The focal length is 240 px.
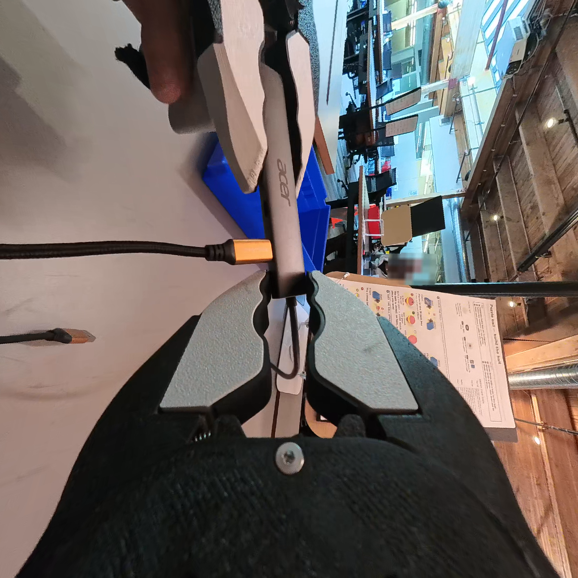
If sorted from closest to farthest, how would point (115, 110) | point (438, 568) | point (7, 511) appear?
point (438, 568)
point (7, 511)
point (115, 110)

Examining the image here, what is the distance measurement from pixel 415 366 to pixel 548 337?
15.769 ft

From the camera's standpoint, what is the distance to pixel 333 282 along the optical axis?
0.380 ft

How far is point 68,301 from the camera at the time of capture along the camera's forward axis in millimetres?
196

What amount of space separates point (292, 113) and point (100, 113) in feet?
0.661

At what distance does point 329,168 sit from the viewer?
2.919 feet

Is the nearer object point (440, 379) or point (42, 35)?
point (440, 379)

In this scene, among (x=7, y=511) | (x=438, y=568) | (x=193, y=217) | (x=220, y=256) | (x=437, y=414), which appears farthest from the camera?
(x=193, y=217)

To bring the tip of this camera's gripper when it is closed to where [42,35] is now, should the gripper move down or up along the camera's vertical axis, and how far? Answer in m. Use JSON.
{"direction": "up", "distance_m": 0.185}

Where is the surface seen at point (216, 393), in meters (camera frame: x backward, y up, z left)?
(-0.066, -0.029, 0.020)

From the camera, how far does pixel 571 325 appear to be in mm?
2888

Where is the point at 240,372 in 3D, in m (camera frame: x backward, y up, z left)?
(-0.072, -0.025, 0.014)

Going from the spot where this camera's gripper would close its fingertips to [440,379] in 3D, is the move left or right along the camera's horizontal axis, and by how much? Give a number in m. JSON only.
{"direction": "right", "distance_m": 0.044}

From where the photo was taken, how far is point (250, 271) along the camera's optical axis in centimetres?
45.3

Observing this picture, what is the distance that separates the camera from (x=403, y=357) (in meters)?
0.077

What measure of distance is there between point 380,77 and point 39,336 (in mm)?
4956

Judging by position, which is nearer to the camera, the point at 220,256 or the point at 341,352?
the point at 341,352

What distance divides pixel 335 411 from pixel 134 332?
0.800ft

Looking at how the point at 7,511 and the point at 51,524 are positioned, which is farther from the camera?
the point at 7,511

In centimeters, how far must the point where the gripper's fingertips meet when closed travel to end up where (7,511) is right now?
24.7

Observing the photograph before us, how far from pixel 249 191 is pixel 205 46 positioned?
57 millimetres

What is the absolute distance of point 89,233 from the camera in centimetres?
21.2

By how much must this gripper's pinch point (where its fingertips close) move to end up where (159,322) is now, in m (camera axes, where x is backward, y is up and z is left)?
(-0.128, -0.046, 0.146)

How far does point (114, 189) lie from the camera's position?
0.756 ft

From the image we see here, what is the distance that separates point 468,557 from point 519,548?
1.2 cm

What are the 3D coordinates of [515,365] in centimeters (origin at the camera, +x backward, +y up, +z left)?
(-428.2, -134.7, -399.5)

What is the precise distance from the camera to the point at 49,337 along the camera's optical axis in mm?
182
